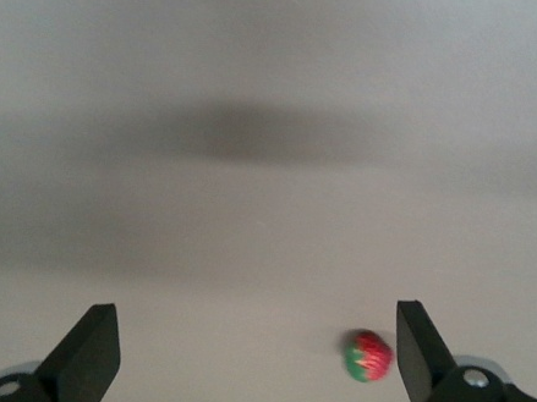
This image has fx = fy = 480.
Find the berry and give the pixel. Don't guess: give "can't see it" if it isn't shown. (370,356)
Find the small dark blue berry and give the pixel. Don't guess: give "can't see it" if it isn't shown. can't see it
